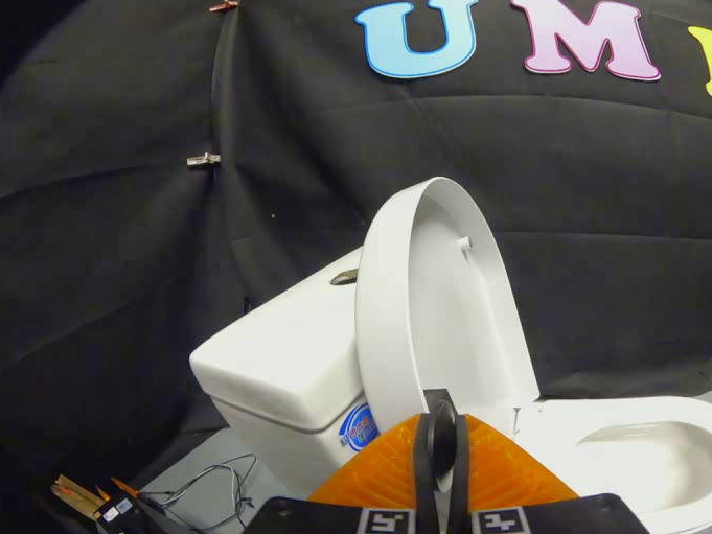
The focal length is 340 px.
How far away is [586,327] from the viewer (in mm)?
745

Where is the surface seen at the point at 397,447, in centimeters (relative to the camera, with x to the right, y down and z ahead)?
(1.1, 7.6, 11.0)

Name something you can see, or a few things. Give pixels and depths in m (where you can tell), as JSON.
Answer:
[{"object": "tank", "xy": [280, 363], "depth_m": 0.183}, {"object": "open bowl", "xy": [657, 462]}, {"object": "toilet lid", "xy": [437, 310]}]

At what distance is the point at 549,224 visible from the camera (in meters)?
0.701

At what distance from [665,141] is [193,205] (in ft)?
4.275

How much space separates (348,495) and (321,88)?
96.7 cm

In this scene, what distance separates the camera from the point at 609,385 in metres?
0.770

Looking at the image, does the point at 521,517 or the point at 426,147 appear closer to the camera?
the point at 521,517

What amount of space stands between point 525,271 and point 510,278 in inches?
1.70

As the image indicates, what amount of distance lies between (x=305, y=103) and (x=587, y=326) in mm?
1035

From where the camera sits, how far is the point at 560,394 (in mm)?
839

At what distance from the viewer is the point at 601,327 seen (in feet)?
2.385

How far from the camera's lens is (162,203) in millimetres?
897

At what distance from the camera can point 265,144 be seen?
93.4 cm

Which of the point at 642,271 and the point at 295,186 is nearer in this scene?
the point at 642,271

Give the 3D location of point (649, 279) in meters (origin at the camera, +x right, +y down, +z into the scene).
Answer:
(0.728, 0.028, 0.630)

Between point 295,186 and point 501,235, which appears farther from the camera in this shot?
point 295,186

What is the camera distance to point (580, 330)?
75.5cm
